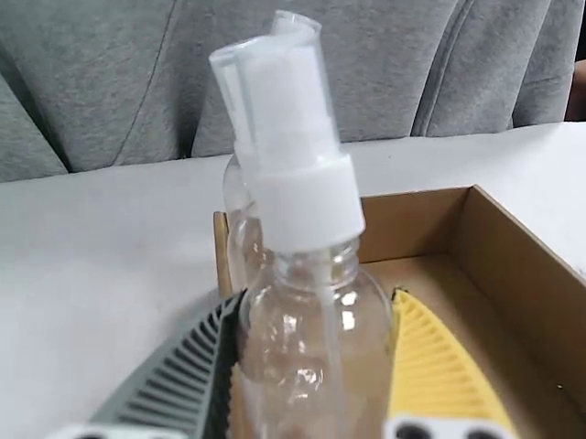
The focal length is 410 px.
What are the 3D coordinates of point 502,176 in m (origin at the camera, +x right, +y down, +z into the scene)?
(0.194, -0.042, 0.388)

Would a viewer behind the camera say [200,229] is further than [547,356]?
Yes

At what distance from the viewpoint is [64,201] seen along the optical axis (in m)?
0.354

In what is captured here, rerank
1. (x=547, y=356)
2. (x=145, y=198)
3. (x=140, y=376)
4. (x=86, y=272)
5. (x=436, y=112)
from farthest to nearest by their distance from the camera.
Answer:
(x=436, y=112), (x=145, y=198), (x=86, y=272), (x=547, y=356), (x=140, y=376)

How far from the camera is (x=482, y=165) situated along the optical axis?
0.404 meters

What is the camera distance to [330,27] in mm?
352

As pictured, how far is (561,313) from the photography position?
0.196 meters

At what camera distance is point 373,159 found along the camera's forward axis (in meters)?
0.415

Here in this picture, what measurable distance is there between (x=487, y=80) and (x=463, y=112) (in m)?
0.037

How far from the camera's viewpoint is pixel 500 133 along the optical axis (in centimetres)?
45.8

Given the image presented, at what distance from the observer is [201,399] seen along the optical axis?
0.277ft

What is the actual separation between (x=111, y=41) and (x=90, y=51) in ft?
0.062

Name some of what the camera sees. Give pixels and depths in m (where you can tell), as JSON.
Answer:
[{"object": "grey sofa", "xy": [136, 73], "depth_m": 0.347}, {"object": "clear bottle", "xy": [308, 320]}]

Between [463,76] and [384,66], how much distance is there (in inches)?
3.56

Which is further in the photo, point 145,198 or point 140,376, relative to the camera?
point 145,198

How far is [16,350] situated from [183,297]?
95 millimetres

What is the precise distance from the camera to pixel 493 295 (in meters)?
0.246

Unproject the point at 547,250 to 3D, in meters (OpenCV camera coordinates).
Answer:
(0.123, 0.014, 0.201)
